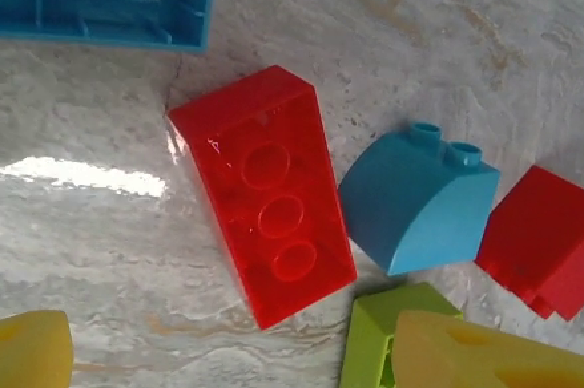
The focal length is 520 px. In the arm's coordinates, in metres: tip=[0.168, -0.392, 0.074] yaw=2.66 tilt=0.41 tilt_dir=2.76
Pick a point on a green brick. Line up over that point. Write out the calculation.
Green brick: at (377, 382)
Going straight down, the gripper lands at: (148, 196)
Error right in the picture ~ 0.068 m
Error up in the picture ~ -0.075 m
Picture right, in the arm's axes = (cos(yaw), sin(yaw)) = (cos(2.66), sin(2.66)) = (-0.886, 0.463)
Picture up, in the arm's axes = (-sin(yaw), cos(yaw)) = (-0.463, -0.886)
Move = error right * picture right + error up * picture up = 0.068 * (-0.886, 0.463) + (-0.075) * (-0.463, -0.886) = (-0.026, 0.098) m
New position = tip + move = (0.168, -0.392) + (-0.026, 0.098) = (0.142, -0.294) m
Length of the move = sqrt((-0.026)**2 + 0.098**2) = 0.101 m
Lined up already (within 0.02 m)? 0.101 >= 0.02, so no
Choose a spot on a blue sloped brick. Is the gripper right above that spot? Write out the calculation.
Blue sloped brick: at (415, 209)
Going straight down, the gripper lands at: (148, 196)
Error right in the picture ~ 0.063 m
Error up in the picture ~ -0.002 m
Picture right, in the arm's axes = (cos(yaw), sin(yaw)) = (cos(2.66), sin(2.66)) = (-0.886, 0.463)
Picture up, in the arm's axes = (-sin(yaw), cos(yaw)) = (-0.463, -0.886)
Move = error right * picture right + error up * picture up = 0.063 * (-0.886, 0.463) + (-0.002) * (-0.463, -0.886) = (-0.055, 0.031) m
New position = tip + move = (0.168, -0.392) + (-0.055, 0.031) = (0.113, -0.361) m
Length of the move = sqrt((-0.055)**2 + 0.031**2) = 0.063 m
Lined up (within 0.02 m)? 0.063 >= 0.02, so no
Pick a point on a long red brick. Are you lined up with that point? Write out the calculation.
Long red brick: at (269, 195)
Going straight down, the gripper lands at: (148, 196)
Error right in the picture ~ 0.025 m
Error up in the picture ~ 0.006 m
Picture right, in the arm's axes = (cos(yaw), sin(yaw)) = (cos(2.66), sin(2.66)) = (-0.886, 0.463)
Picture up, in the arm's axes = (-sin(yaw), cos(yaw)) = (-0.463, -0.886)
Move = error right * picture right + error up * picture up = 0.025 * (-0.886, 0.463) + 0.006 * (-0.463, -0.886) = (-0.025, 0.006) m
New position = tip + move = (0.168, -0.392) + (-0.025, 0.006) = (0.143, -0.386) m
Length of the move = sqrt((-0.025)**2 + 0.006**2) = 0.026 m
Lined up (within 0.02 m)? 0.026 >= 0.02, so no
